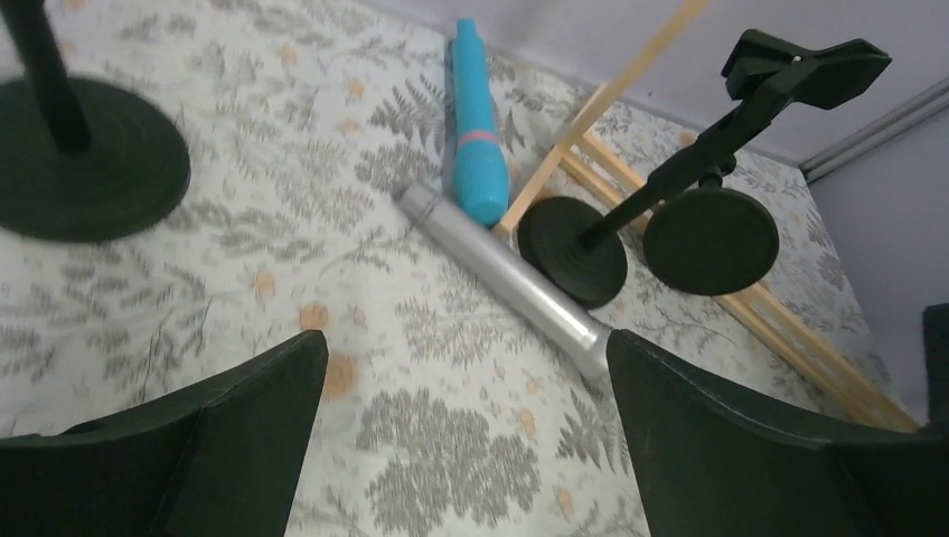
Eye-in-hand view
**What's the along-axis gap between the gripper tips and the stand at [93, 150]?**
Approximately 14.6 centimetres.

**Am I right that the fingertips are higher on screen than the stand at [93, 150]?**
No.

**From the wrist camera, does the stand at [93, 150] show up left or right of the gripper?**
Left.

